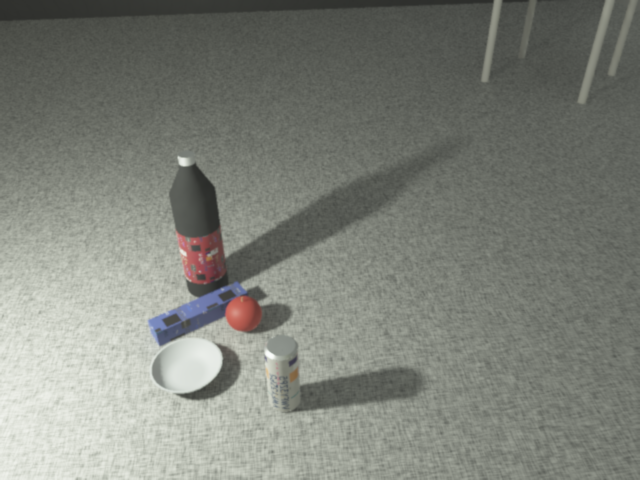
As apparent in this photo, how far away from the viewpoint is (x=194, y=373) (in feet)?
3.18

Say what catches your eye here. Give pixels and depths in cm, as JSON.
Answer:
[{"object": "box", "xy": [194, 314], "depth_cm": 104.4}, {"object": "bottle", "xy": [198, 228], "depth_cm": 103.6}]

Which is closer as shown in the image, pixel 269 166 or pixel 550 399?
pixel 550 399

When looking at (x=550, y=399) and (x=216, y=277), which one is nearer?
(x=550, y=399)

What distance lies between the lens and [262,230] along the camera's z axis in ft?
4.39

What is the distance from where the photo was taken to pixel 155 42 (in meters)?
2.68

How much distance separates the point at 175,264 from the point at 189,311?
0.696 ft

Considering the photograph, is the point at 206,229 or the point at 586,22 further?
the point at 586,22

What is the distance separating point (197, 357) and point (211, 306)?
109 mm

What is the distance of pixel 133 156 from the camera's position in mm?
1673

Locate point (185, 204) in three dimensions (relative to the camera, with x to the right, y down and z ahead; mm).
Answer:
(-249, -66, 1003)

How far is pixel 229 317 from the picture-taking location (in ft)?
3.37

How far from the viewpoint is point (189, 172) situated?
99.5 centimetres

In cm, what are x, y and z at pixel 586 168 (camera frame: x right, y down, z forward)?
(77.6, -20.8, 158.1)

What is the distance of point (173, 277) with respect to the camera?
1194mm

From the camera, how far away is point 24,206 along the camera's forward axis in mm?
1441

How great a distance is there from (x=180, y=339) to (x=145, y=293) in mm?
200

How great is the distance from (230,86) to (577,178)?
52.34 inches
